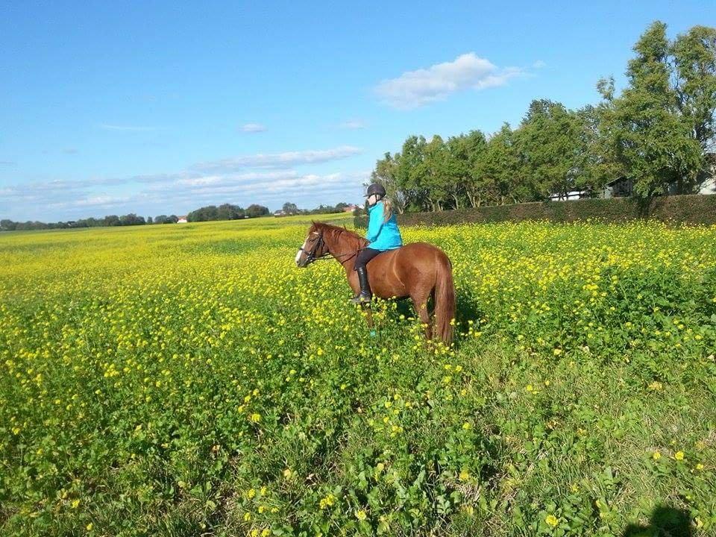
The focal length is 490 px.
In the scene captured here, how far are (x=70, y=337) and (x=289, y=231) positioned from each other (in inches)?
1210

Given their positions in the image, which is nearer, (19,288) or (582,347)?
(582,347)

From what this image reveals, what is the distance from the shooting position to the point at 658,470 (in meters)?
3.32

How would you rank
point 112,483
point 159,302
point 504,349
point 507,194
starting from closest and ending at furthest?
point 112,483, point 504,349, point 159,302, point 507,194

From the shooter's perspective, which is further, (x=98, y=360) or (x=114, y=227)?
(x=114, y=227)

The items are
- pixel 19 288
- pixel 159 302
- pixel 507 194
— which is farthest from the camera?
pixel 507 194

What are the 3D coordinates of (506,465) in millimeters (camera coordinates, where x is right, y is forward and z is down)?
(1129, 3693, 1497)

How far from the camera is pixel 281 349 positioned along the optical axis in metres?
5.68

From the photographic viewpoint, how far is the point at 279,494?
3625 millimetres

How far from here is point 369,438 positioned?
4156 millimetres

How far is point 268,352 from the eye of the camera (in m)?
5.61

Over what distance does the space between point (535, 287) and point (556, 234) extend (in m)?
11.5

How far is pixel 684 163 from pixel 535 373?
2772cm

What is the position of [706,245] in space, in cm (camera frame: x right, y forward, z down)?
(880, 1228, -59)

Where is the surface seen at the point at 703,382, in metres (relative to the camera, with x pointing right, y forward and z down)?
(3.15, 4.43, 1.03)

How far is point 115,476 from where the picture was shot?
3975 millimetres

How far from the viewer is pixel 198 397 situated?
4.75 m

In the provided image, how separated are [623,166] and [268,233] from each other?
25.0 meters

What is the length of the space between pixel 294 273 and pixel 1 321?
6319 millimetres

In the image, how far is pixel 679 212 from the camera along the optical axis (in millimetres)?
21625

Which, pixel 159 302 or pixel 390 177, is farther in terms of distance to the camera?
pixel 390 177

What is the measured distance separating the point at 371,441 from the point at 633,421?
2.11 meters

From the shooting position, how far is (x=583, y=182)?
45156mm
